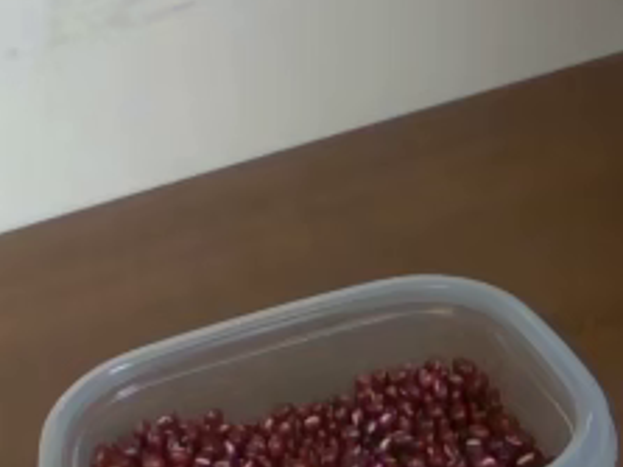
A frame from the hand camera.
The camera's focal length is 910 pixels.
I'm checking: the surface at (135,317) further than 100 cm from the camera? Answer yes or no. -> no
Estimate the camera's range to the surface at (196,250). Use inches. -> 21 in
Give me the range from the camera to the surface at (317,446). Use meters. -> 0.30 m
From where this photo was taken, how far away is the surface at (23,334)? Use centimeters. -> 48 cm
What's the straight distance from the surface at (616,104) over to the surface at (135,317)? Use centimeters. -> 33 cm
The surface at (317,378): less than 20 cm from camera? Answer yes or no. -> no
